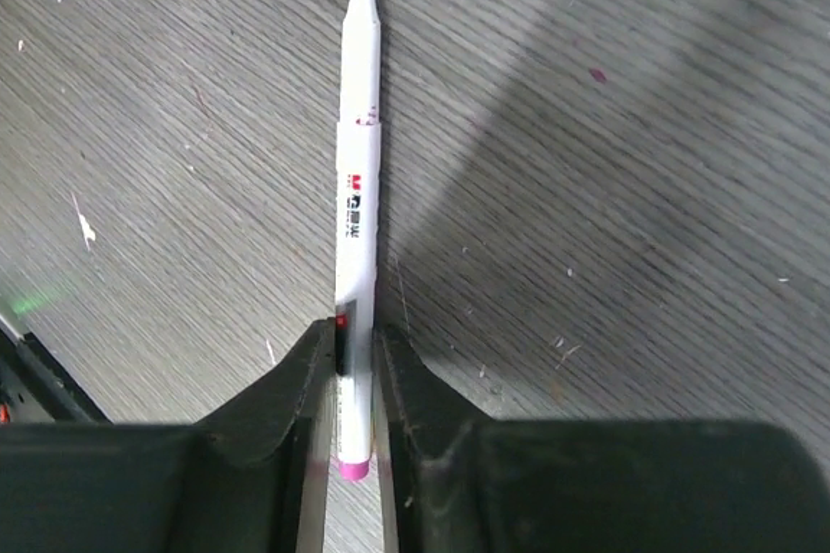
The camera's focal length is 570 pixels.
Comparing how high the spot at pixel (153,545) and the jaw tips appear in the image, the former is lower.
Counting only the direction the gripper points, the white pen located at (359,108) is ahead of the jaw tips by 0.023 m.
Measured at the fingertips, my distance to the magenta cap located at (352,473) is 0.040 m.
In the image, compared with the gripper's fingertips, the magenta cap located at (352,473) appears lower.
